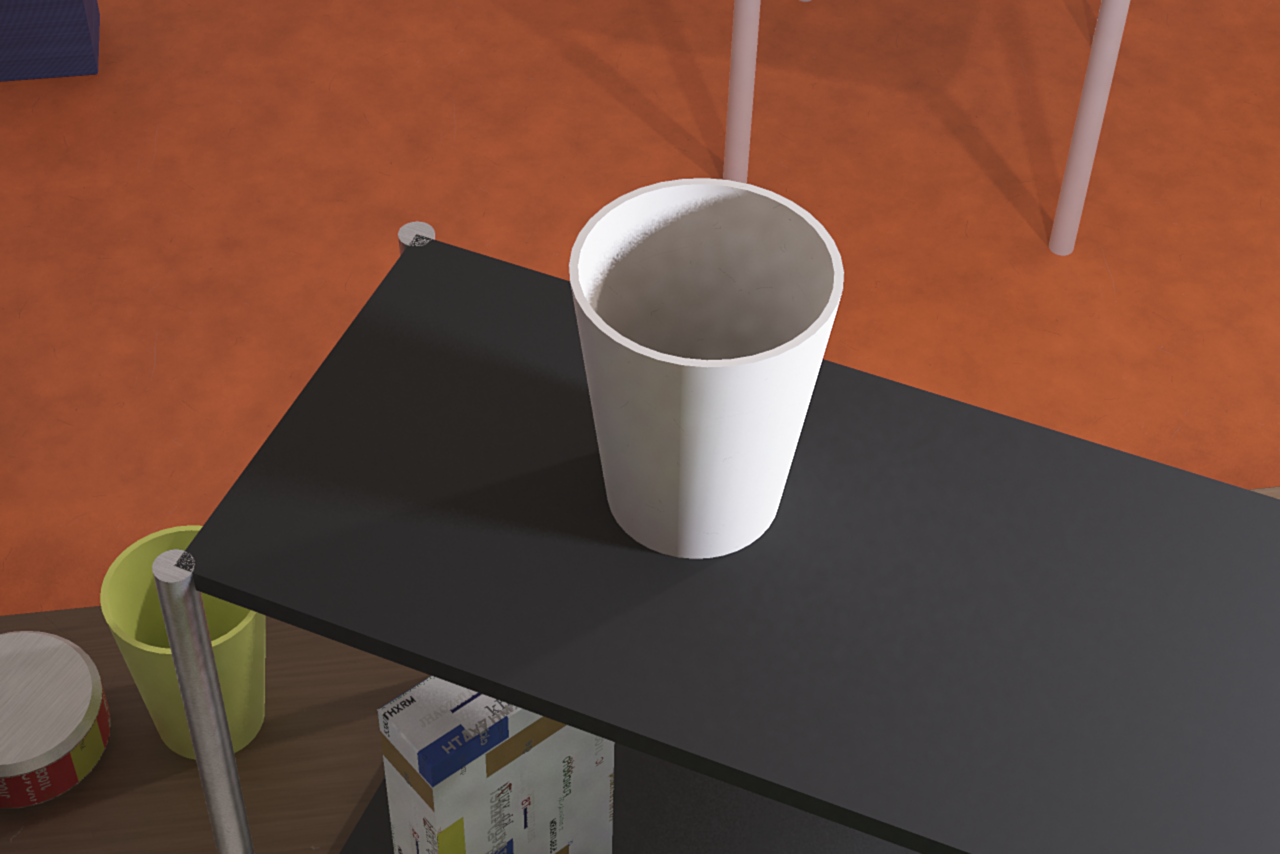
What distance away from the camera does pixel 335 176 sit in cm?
250.8

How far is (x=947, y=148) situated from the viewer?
2565mm

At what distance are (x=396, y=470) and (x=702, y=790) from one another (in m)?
0.322

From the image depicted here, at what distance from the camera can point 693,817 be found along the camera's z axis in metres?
1.023

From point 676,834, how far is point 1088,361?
1418 millimetres

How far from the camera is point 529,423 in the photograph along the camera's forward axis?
795mm

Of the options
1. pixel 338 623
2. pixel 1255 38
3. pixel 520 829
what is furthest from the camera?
pixel 1255 38

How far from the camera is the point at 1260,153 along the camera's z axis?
2.571 meters

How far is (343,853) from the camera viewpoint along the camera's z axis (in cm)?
100.6

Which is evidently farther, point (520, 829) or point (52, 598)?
point (52, 598)

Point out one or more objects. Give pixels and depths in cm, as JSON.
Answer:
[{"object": "cup", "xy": [701, 301], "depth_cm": 75.3}]

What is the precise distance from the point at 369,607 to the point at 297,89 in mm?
1961

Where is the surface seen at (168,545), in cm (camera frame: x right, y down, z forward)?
(-22.2, 5.6, 102.1)

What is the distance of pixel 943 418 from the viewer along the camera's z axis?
80.1 cm

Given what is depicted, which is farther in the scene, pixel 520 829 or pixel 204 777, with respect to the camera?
pixel 520 829

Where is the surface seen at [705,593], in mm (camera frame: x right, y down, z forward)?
(22, 57, 743)

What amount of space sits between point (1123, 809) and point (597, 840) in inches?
13.38

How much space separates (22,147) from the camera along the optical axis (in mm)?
2531
